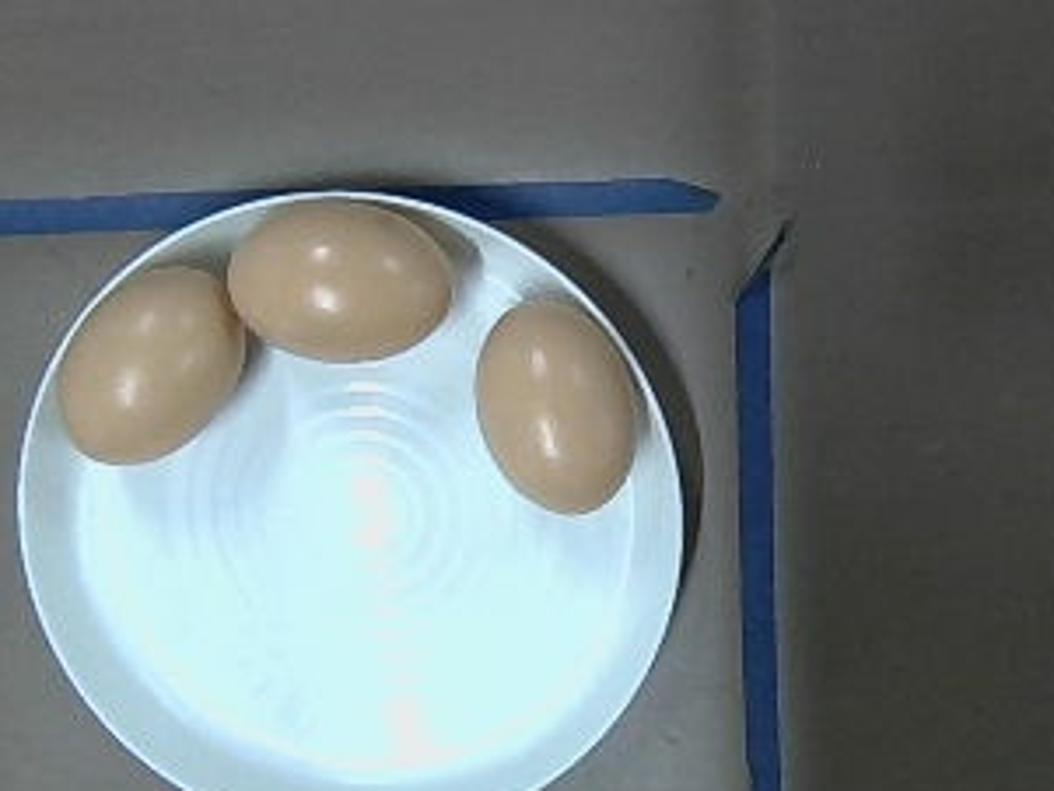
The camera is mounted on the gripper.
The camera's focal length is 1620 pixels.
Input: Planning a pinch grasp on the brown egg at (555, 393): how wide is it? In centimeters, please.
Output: About 4.2 centimeters across.
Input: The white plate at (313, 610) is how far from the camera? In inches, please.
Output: The depth is 18.5 inches.
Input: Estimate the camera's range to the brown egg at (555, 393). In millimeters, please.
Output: The camera is 426 millimeters from the brown egg at (555, 393).
